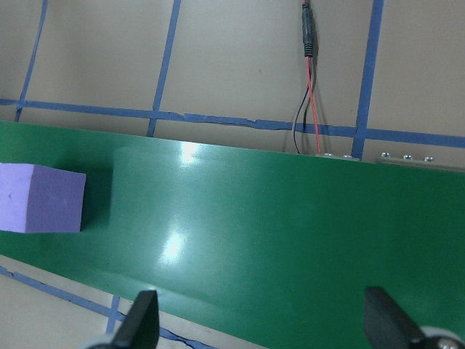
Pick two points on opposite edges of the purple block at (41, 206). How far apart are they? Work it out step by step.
Physical size ≈ 5.9 cm
Endpoints: (41, 232), (43, 166)
Size in pixels = sqrt((43 - 41)^2 + (232 - 166)^2) = 66 px
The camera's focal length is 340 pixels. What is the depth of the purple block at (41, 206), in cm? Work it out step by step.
Depth = focal length * physical size / size in pixels = 340 * 5.9 / 66 = 30.4 cm
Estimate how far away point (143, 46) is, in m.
0.44
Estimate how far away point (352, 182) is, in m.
0.25
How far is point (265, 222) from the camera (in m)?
0.27
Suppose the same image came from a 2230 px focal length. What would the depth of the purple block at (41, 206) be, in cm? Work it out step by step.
Depth = focal length * physical size / size in pixels = 2230 * 5.9 / 66 = 199.3 cm
